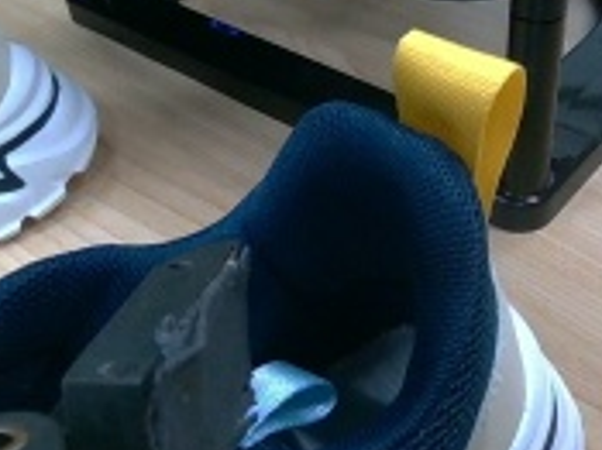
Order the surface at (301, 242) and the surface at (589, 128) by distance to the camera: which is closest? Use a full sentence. Of the surface at (589, 128) and the surface at (301, 242), the one nearer the lens is the surface at (301, 242).
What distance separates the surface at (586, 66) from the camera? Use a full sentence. The range from the camera to the surface at (586, 66) is 29.0 cm.
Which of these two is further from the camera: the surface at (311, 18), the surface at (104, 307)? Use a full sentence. Of the surface at (311, 18) and the surface at (104, 307), the more distant from the viewpoint is the surface at (311, 18).
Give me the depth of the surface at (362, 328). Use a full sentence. The camera depth at the surface at (362, 328) is 16.3 cm.
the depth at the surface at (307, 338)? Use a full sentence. The camera sees the surface at (307, 338) at a depth of 16.4 cm.
